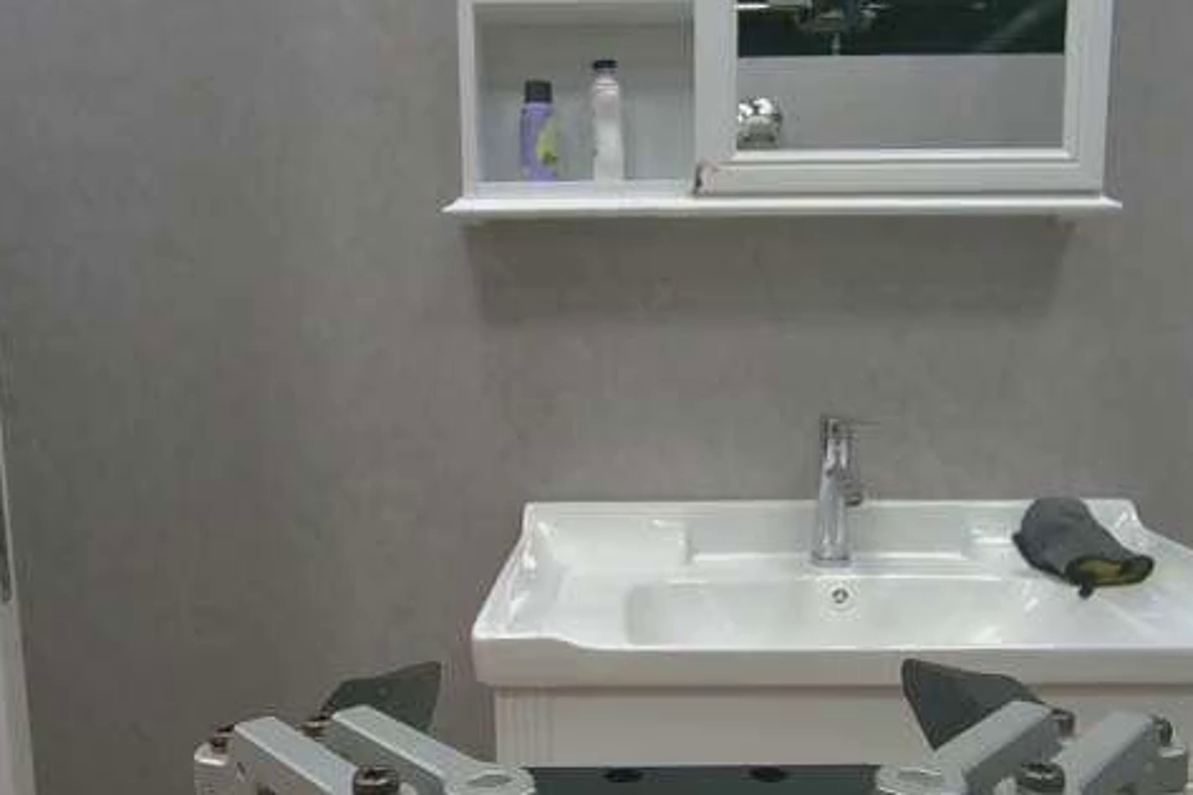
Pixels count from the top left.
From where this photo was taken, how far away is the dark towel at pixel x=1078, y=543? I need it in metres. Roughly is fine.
Approximately 1.14m.

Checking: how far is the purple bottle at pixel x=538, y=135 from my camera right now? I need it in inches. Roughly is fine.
The camera is 45in from the purple bottle at pixel x=538, y=135.

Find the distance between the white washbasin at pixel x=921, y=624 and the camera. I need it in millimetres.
Around 1131mm.

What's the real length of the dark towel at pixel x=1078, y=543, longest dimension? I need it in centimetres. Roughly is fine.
Best guess, 14cm.

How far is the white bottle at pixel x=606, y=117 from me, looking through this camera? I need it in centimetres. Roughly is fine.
I'd estimate 115cm.

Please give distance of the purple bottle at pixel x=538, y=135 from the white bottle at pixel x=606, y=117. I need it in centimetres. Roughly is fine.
They're about 8cm apart.

